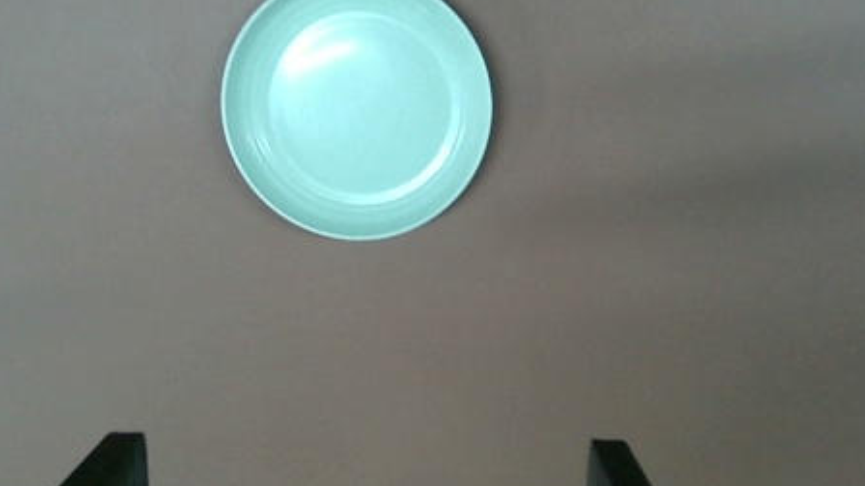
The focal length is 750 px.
Input: how far left-right is the blue plate at (358, 93) relative to the hand
Output: left by 35 mm
Input: I need the approach-axis distance from the fingertips to the blue plate at (358, 93).
Output: ~413 mm
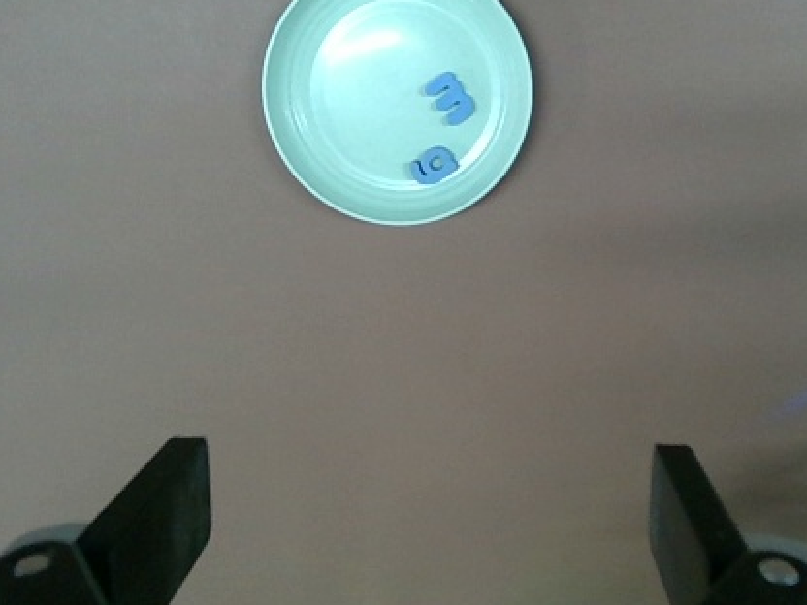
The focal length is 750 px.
Input: how far left-right is the blue plate at (398, 84) relative to the hand
Output: left by 52 mm
Input: I need the approach-axis distance from the fingertips to the blue plate at (398, 84).
Output: ~419 mm
